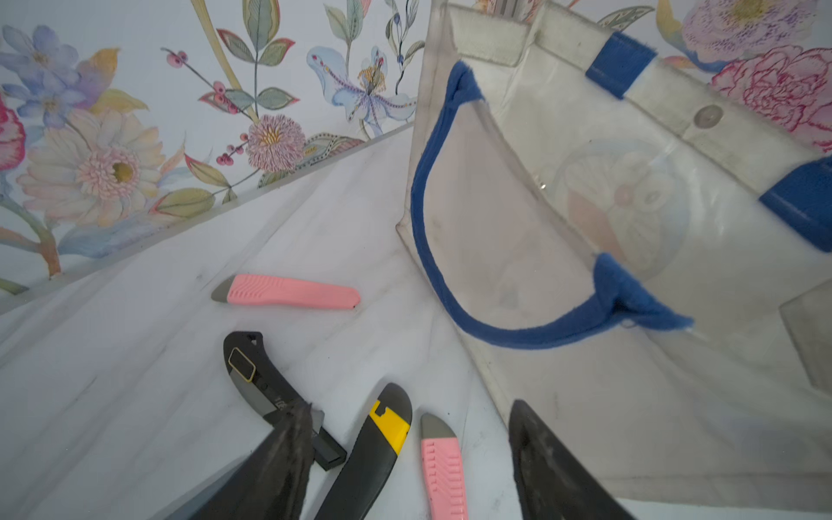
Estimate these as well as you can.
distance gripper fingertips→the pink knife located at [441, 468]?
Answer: 20cm away.
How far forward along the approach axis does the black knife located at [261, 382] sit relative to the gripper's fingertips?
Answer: I'd say 13cm.
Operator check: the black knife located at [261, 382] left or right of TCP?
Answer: Left!
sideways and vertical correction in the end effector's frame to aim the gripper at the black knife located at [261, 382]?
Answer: It's 14cm to the left and 13cm down.
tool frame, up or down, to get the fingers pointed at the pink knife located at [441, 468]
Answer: It's down.
